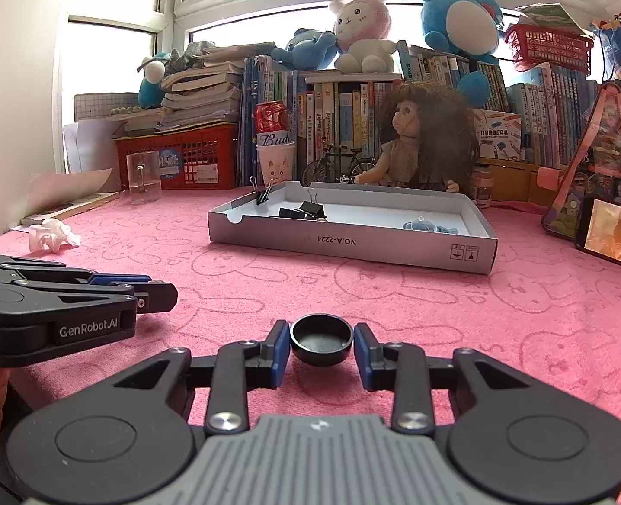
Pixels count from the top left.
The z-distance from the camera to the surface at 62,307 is 89mm.
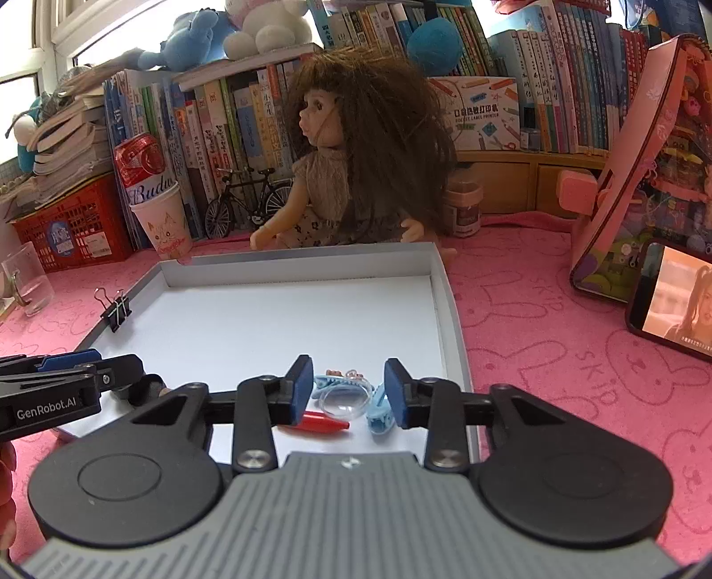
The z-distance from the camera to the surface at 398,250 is 295mm.
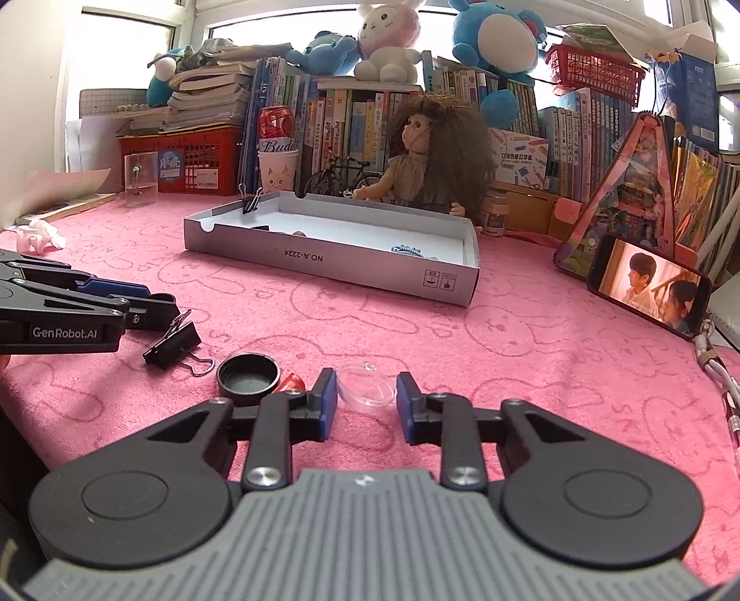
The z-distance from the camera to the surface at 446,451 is 66mm.
